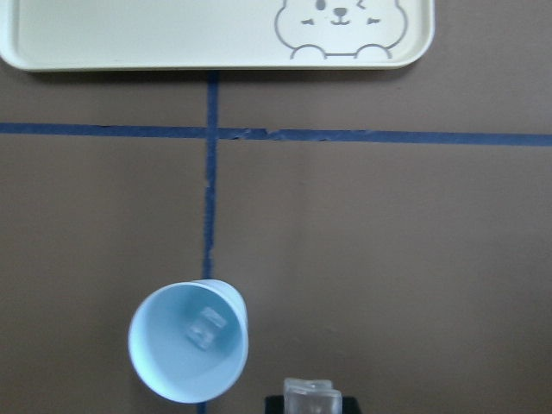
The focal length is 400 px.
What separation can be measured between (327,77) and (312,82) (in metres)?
0.013

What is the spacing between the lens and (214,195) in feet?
1.130

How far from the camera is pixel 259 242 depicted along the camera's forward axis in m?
0.341

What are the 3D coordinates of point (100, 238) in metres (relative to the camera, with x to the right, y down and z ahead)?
(-0.154, 0.029, 0.348)

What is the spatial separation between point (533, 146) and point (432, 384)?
215mm

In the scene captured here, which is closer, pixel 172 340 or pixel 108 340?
pixel 172 340

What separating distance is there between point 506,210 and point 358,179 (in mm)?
125

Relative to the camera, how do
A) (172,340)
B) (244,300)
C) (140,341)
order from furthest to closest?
(244,300), (172,340), (140,341)

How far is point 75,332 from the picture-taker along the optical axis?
346 mm

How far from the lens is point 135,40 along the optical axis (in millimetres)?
352

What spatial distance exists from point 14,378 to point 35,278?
8.9cm

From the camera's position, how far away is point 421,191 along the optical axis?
336 mm

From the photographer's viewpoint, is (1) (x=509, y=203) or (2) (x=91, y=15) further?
(2) (x=91, y=15)

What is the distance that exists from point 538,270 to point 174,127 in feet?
1.081

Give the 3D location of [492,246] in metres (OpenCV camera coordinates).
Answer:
(0.179, 0.034, 0.331)

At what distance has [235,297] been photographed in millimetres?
301

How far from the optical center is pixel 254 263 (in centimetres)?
34.1

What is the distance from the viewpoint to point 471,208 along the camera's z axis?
1.093 ft

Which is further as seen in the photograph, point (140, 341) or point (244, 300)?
point (244, 300)

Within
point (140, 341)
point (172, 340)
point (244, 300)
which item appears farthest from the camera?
point (244, 300)

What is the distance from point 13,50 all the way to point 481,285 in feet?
1.494

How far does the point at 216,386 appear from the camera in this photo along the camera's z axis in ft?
0.881

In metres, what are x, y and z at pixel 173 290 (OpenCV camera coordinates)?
(-0.072, 0.059, 0.278)
